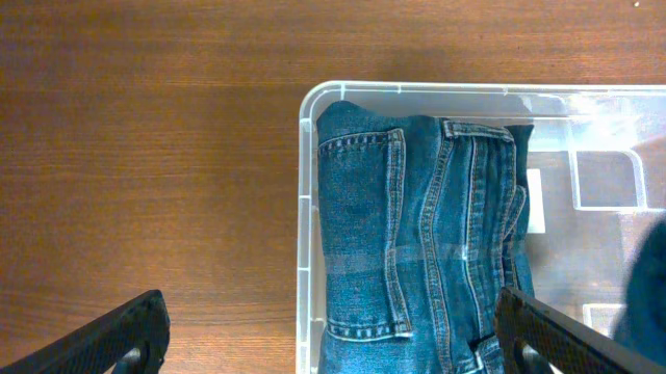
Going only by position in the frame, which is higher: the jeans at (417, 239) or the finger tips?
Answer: In the frame, the jeans at (417, 239) appears higher than the finger tips.
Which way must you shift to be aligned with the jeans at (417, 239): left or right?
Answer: Confirmed: right.
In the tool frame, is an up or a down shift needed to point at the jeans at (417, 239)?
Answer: Shift down.
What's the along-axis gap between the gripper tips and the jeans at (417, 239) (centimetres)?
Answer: Around 15.1 centimetres to go.
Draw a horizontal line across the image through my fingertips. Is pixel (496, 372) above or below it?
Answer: Pixel (496, 372) appears below the fingertips in the image.
